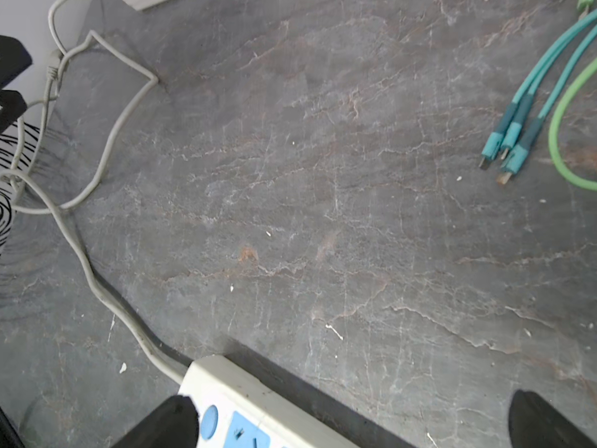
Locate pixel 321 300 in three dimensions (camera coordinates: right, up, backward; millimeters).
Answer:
(18, -50, -235)

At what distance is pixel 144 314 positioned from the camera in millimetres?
349

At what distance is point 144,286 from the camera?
0.357 m

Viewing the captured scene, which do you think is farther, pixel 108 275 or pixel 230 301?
pixel 108 275

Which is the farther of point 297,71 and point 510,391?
point 297,71

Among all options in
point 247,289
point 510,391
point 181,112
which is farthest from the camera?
point 181,112

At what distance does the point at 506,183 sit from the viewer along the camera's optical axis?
0.176 metres

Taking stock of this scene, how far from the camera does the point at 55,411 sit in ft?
1.334

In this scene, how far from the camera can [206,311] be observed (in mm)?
301

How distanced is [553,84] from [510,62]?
0.096 ft

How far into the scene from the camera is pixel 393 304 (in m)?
0.204

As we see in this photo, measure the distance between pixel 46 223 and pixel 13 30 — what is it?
0.306 meters

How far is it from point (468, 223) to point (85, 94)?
550mm

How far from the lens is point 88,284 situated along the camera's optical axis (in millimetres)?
420

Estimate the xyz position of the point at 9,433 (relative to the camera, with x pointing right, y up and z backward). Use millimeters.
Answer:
(-330, -228, -455)

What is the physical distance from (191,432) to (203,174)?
0.870 ft

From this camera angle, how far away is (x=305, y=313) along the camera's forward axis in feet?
0.790

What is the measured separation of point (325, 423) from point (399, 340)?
0.071m

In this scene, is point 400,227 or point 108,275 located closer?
point 400,227

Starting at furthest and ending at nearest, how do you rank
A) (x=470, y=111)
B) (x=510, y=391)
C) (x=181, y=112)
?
1. (x=181, y=112)
2. (x=470, y=111)
3. (x=510, y=391)

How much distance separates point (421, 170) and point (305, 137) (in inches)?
4.05

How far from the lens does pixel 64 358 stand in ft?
1.371

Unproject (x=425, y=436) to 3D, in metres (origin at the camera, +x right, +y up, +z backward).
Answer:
(0.071, -0.111, -0.179)
